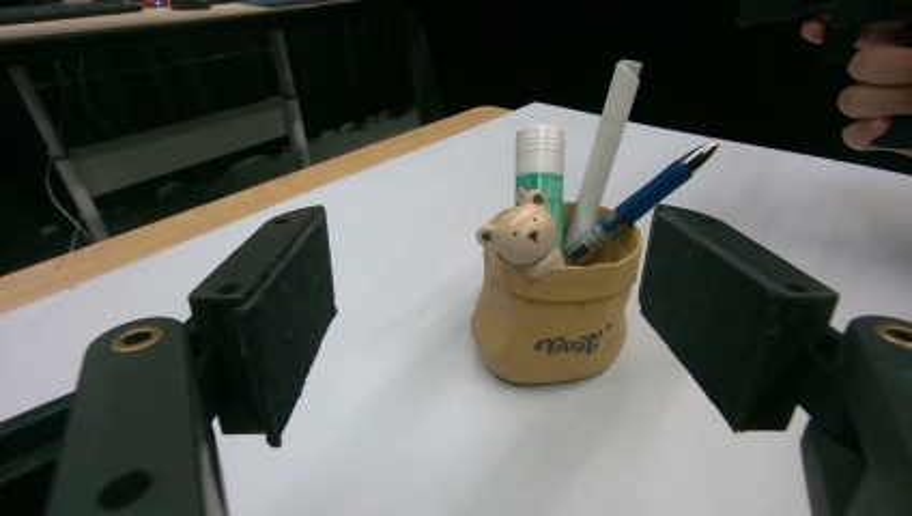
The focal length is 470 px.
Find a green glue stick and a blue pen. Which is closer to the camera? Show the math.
Green glue stick: at (540, 138), depth ≈ 24.2 cm
Blue pen: at (678, 170), depth ≈ 21.9 cm
Comparison: 21.9 < 24.2
Answer: blue pen
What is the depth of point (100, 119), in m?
1.658
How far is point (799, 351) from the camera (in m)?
0.075
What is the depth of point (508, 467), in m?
0.214
